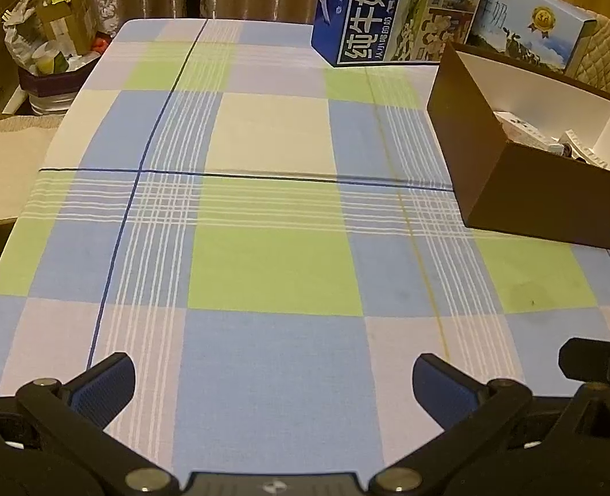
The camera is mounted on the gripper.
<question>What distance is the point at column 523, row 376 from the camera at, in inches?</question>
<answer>13.3 inches</answer>
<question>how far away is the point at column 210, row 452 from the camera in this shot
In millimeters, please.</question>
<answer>265 millimeters</answer>
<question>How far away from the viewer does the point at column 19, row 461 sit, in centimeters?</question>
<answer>5.3 centimeters</answer>
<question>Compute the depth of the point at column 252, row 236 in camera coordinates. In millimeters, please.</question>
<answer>402 millimeters</answer>
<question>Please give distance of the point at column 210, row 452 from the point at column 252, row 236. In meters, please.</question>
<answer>0.205 meters</answer>
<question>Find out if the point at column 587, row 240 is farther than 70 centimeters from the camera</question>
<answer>no</answer>
